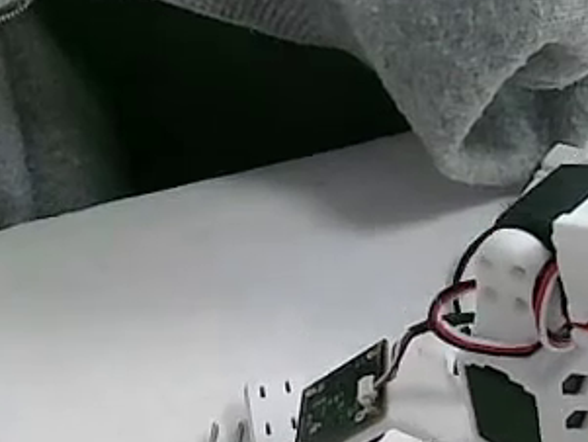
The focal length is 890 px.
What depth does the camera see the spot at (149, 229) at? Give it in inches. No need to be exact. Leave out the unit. 21
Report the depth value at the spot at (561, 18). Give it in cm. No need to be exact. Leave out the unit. 44
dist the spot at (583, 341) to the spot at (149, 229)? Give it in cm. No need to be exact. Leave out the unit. 35
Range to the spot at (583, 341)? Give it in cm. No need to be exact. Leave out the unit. 23
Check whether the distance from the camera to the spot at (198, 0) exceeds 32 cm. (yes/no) Yes.
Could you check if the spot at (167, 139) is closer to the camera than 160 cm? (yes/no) Yes.
